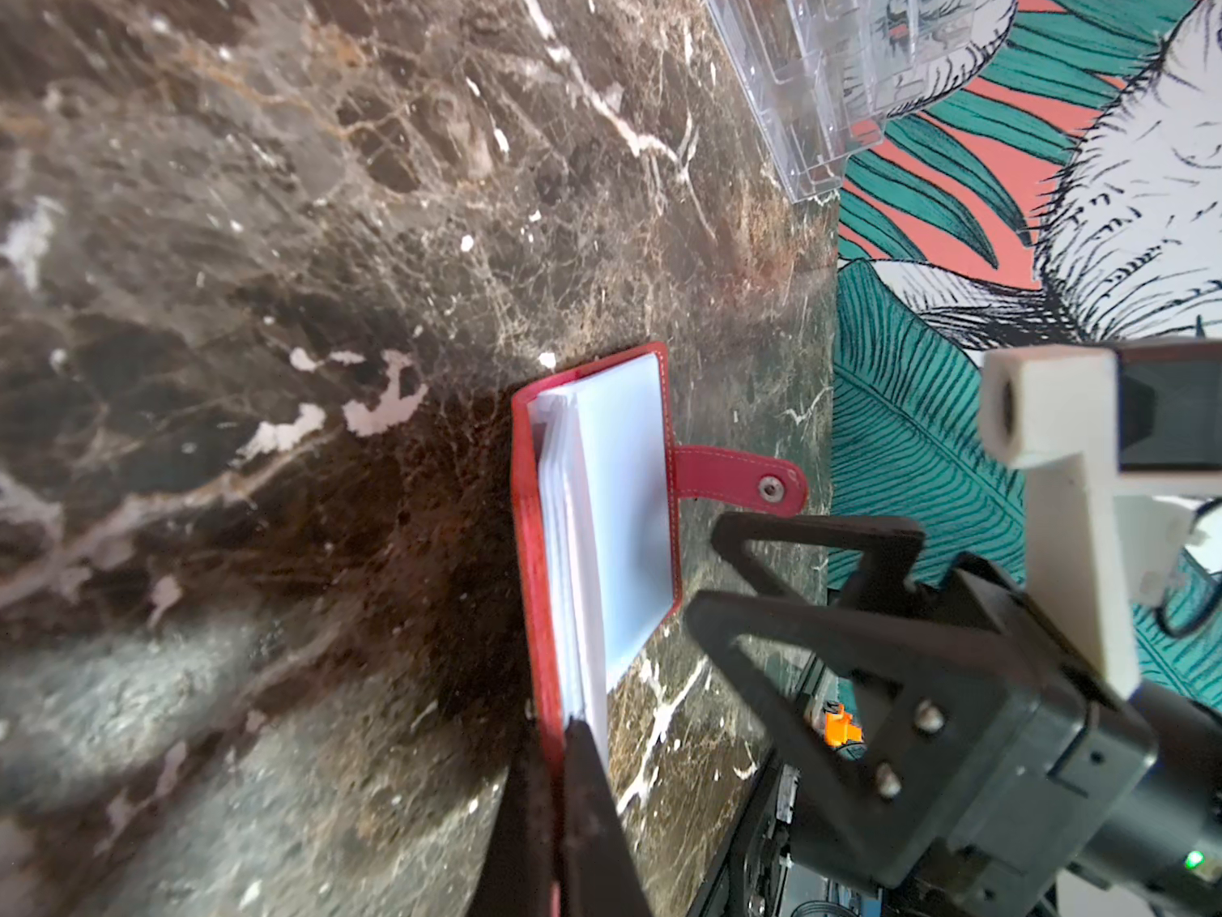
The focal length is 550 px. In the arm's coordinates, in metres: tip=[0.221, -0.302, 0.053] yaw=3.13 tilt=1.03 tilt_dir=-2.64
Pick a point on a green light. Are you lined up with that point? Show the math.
Green light: at (1194, 859)
Going straight down, the gripper lands at: (393, 691)
Offset right in the image ≈ 0.138 m
Offset up in the image ≈ -0.057 m
Image right, in the arm's axes = (cos(yaw), sin(yaw)) = (cos(3.13), sin(3.13)) = (-1.000, 0.012)
Image up, in the arm's axes = (-sin(yaw), cos(yaw)) = (-0.012, -1.000)
Move = offset right * image right + offset up * image up = 0.138 * (-1.000, 0.012) + (-0.057) * (-0.012, -1.000) = (-0.137, 0.059) m
Target = tip + move = (0.221, -0.302) + (-0.137, 0.059) = (0.084, -0.243) m
Distance to move = sqrt((-0.137)^2 + 0.059^2) = 0.149 m
Lined up (within 0.02 m)? 0.149 >= 0.02, so no
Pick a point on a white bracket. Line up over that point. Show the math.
White bracket: at (1062, 491)
Going straight down, the gripper lands at: (393, 691)
Offset right in the image ≈ 0.129 m
Offset up in the image ≈ 0.034 m
Image right, in the arm's axes = (cos(yaw), sin(yaw)) = (cos(3.13), sin(3.13)) = (-1.000, 0.012)
Image up, in the arm's axes = (-sin(yaw), cos(yaw)) = (-0.012, -1.000)
Move = offset right * image right + offset up * image up = 0.129 * (-1.000, 0.012) + 0.034 * (-0.012, -1.000) = (-0.129, -0.032) m
Target = tip + move = (0.221, -0.302) + (-0.129, -0.032) = (0.092, -0.334) m
Distance to move = sqrt((-0.129)^2 + (-0.032)^2) = 0.133 m
Already lined up (within 0.02 m)? 0.133 >= 0.02, so no
